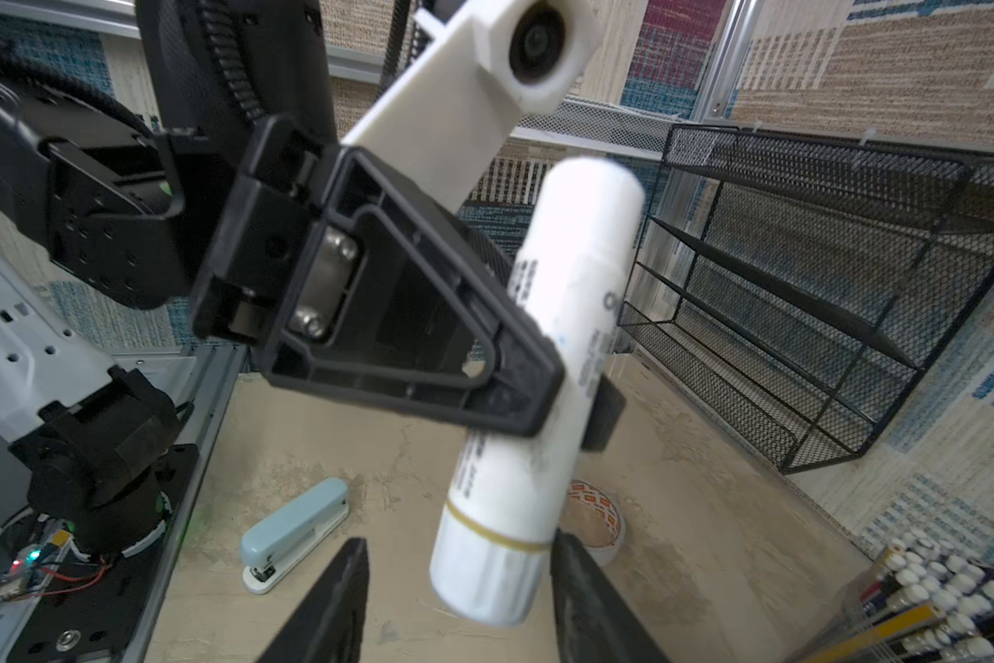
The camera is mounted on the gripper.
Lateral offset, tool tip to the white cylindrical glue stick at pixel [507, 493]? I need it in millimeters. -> Around 10 millimeters to the right.
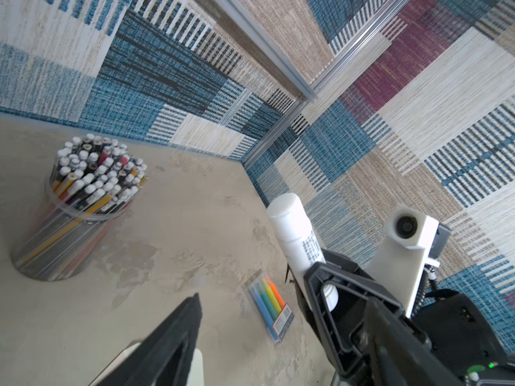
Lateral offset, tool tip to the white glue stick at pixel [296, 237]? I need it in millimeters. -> Around 11 millimeters to the right.
